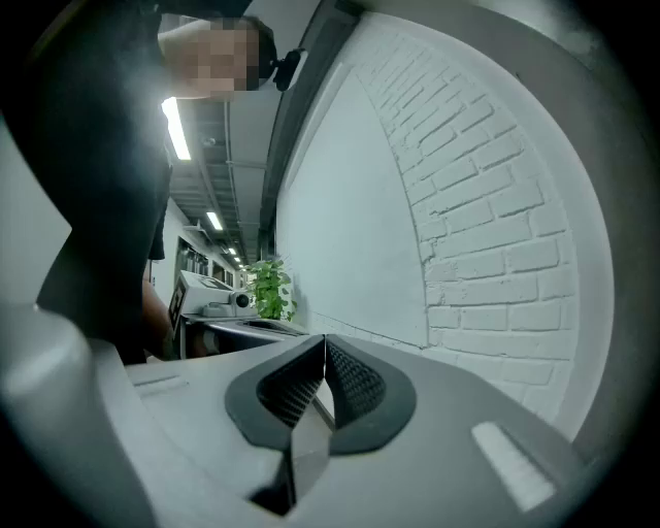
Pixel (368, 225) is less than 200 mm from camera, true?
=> No
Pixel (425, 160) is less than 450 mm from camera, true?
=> Yes
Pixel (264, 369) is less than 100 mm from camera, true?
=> Yes
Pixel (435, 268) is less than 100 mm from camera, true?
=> No
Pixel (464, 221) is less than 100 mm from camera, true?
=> No
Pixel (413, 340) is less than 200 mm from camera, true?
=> No
